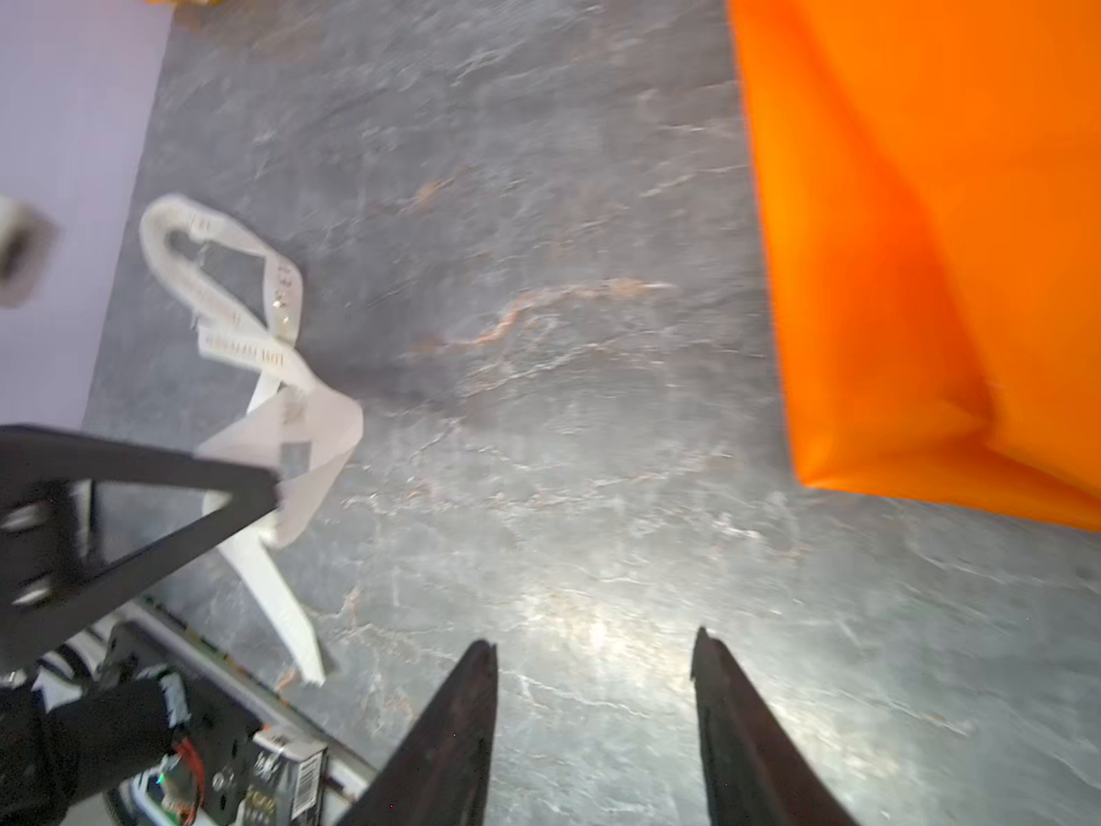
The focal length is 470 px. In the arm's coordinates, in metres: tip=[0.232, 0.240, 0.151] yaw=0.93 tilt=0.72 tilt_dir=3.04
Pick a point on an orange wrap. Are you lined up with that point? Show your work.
Orange wrap: at (1006, 156)
Going straight down, the gripper lands at: (711, 553)
Offset right in the picture: about 0.102 m
Offset up in the picture: about 0.122 m
Picture right, in the arm's axes = (cos(yaw), sin(yaw)) = (cos(0.93), sin(0.93)) = (0.598, 0.802)
Picture up, in the arm's axes = (-sin(yaw), cos(yaw)) = (-0.802, 0.598)
Move = offset right * picture right + offset up * picture up = 0.102 * (0.598, 0.802) + 0.122 * (-0.802, 0.598) = (-0.037, 0.155) m
Goal = tip + move = (0.232, 0.240) + (-0.037, 0.155) = (0.195, 0.395) m
Distance to move = sqrt((-0.037)^2 + 0.155^2) = 0.159 m
Lined up (within 0.02 m)? 0.159 >= 0.02, so no
